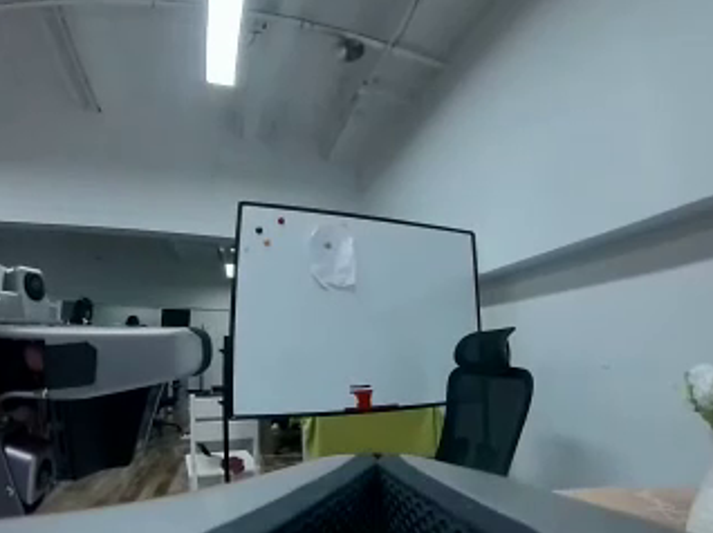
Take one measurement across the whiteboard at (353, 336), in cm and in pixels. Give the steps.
Physical size ≈ 86.5 cm
Edge pixels: (348, 409), (362, 219)
Size in the image = √((362 - 348)² + (409 - 219)²) = 191 px
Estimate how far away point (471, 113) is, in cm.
186.8
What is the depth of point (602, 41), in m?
1.047
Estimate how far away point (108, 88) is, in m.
2.349
